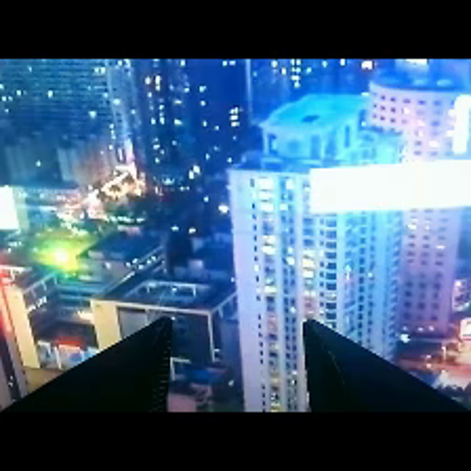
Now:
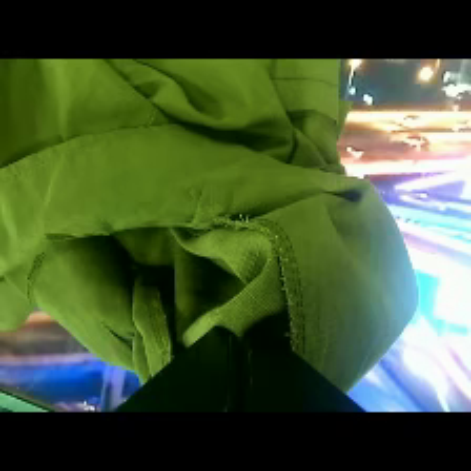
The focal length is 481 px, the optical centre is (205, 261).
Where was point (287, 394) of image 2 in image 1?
on the gripper
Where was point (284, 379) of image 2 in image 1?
on the gripper
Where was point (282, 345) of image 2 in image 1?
on the gripper
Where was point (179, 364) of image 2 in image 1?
on the gripper
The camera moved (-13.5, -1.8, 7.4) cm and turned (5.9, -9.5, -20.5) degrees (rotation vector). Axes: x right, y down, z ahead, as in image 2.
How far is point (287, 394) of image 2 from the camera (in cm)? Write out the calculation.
Match in image 1: it moves with the camera, so can't triangulate
Depth: about 10.8 cm
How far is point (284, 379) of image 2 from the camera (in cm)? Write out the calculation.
Match in image 1: it moves with the camera, so can't triangulate
Depth: about 11.6 cm
